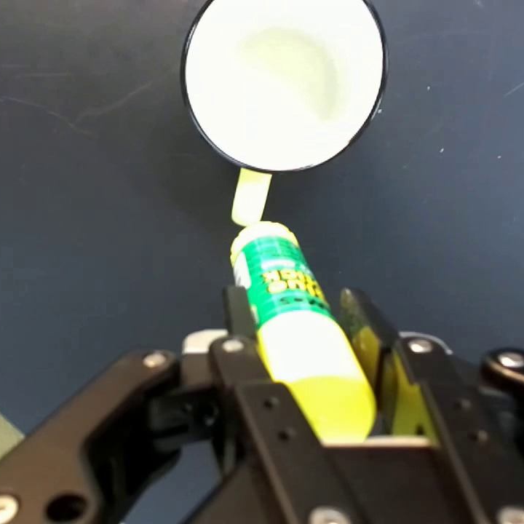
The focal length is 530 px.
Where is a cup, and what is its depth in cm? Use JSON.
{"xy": [284, 57], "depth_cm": 24.8}
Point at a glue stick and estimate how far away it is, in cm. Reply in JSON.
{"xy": [304, 346], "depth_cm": 13.7}
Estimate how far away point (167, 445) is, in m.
0.120
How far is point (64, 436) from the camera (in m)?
0.095
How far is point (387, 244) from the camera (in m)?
0.345
